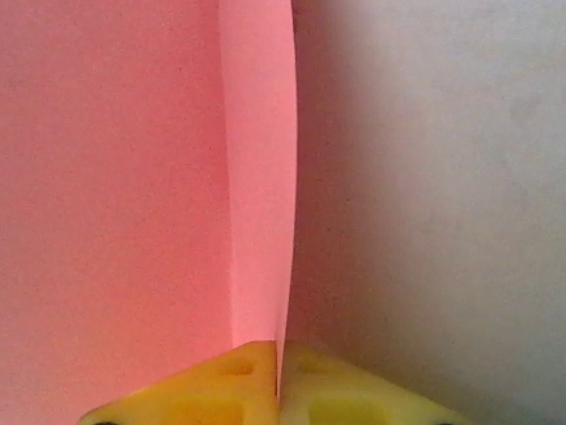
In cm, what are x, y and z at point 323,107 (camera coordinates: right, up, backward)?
(0.6, 1.6, -7.9)

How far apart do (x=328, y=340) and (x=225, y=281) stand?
0.02 m

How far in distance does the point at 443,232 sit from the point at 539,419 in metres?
0.03

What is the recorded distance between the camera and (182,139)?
0.09 metres

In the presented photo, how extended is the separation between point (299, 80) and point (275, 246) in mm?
28

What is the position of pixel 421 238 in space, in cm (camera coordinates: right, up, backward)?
(2.0, -0.4, -7.3)

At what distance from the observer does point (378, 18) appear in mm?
67

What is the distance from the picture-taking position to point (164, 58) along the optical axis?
8.8cm

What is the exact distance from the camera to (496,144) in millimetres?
61

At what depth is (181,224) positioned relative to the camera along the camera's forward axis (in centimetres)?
9.7

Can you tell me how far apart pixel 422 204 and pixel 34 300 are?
6.9cm

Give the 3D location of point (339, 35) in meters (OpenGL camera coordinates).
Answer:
(0.008, 0.025, -0.072)

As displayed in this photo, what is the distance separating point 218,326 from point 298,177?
0.04 meters

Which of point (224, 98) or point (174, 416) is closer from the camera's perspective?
point (174, 416)

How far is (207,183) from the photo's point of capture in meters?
0.10

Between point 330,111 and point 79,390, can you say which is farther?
point 79,390

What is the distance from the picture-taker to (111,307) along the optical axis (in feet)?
0.32

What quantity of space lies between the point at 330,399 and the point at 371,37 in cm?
5.0

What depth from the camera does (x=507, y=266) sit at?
0.07m

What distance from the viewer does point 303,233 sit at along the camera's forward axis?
0.299ft
